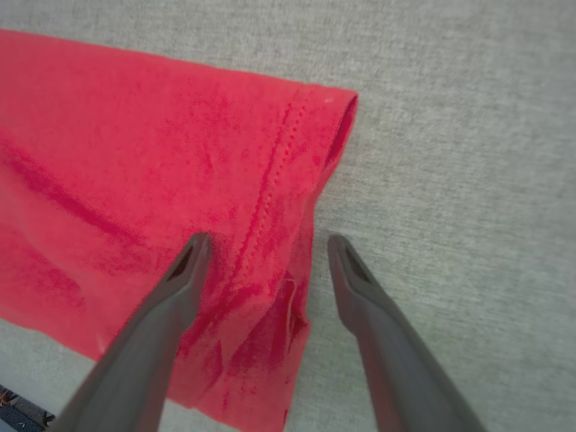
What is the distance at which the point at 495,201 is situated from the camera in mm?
101

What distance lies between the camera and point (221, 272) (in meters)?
0.113

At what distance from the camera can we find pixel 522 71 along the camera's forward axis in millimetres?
98

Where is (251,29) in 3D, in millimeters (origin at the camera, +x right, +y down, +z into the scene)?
(-14, -70, 109)

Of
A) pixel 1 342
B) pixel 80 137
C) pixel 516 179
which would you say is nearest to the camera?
pixel 516 179

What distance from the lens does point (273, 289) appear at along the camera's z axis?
4.24 inches

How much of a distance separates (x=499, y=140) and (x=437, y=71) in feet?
0.098

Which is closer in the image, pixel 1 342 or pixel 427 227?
pixel 427 227

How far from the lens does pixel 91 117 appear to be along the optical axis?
119 millimetres

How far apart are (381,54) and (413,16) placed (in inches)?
0.64

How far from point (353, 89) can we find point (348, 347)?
0.093 metres

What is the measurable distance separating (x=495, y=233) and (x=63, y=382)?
21.2 cm

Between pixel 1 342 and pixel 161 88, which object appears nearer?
pixel 161 88

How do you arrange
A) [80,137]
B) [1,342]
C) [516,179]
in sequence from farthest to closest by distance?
[1,342] > [80,137] > [516,179]

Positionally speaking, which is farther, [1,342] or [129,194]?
[1,342]

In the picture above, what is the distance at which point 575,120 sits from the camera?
9.7cm

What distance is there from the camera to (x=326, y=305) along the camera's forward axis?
0.112 m

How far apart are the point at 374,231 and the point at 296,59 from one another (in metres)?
0.068

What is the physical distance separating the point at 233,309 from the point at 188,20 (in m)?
0.116

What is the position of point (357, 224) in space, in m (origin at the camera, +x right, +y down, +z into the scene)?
(0.024, 0.003, 0.108)

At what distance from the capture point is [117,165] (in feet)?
0.390

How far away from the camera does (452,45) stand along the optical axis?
101mm

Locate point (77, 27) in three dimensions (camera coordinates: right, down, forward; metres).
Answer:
(-0.095, -0.086, 0.120)
